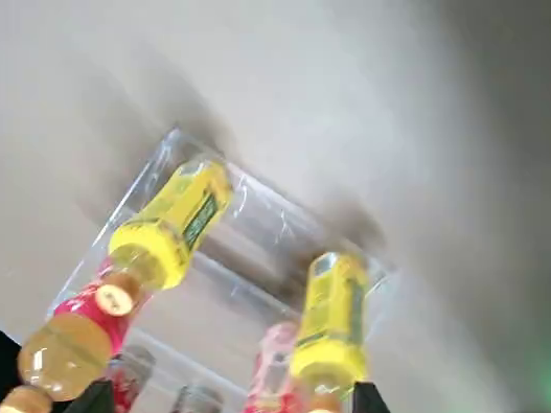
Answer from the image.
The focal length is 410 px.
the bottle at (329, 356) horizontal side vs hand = Right
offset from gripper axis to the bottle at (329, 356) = Right 7 centimetres and down 6 centimetres
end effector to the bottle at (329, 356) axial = 19 centimetres
